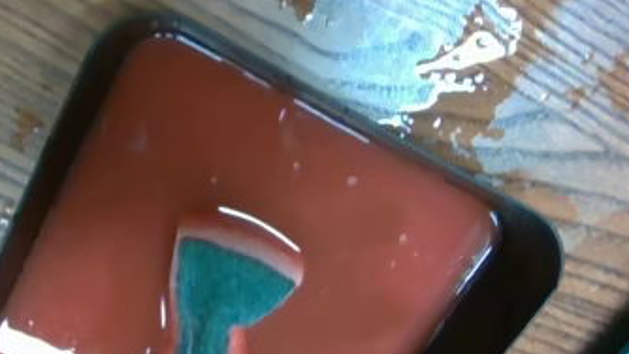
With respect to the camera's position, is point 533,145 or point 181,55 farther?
point 533,145

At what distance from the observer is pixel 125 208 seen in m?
0.247

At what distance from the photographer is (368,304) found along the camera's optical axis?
0.902 feet

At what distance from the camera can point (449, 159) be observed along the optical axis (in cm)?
26.7

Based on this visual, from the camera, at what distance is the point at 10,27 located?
22.7cm

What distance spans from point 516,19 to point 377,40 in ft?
0.178

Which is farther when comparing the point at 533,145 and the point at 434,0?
the point at 533,145

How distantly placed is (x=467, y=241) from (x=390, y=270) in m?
0.034

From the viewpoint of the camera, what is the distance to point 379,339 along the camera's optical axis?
0.919ft

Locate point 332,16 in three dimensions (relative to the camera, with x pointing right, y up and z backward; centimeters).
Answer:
(0.6, 6.2, -24.5)

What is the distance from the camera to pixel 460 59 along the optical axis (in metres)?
0.257

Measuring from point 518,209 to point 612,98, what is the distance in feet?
0.210

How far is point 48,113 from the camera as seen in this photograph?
0.777ft

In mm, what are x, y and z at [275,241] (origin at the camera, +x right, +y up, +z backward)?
(-17, -28, -261)

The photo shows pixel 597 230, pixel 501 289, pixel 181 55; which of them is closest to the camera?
pixel 181 55

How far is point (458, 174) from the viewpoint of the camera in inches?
10.44

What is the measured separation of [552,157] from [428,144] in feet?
0.172

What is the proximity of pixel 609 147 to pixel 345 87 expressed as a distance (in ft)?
0.370

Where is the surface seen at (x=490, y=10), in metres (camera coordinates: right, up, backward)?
(0.066, 0.064, -0.254)

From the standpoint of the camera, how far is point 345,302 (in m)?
0.273

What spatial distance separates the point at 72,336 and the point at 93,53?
0.126m

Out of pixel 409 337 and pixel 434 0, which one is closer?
pixel 434 0

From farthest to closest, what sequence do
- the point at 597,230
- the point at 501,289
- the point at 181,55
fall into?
the point at 597,230, the point at 501,289, the point at 181,55
